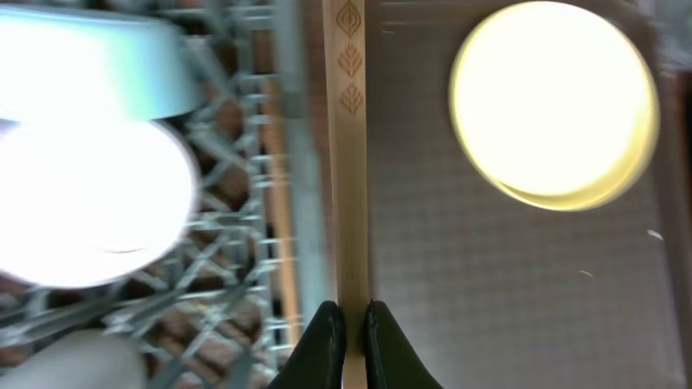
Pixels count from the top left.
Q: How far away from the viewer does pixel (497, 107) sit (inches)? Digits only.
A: 12.3
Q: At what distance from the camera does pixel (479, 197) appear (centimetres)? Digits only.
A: 31.2
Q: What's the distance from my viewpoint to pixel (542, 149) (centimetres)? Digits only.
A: 32.0
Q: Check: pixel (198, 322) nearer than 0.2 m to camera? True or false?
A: False
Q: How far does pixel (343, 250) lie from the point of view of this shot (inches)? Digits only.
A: 3.3
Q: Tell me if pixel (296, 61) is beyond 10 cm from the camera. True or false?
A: True
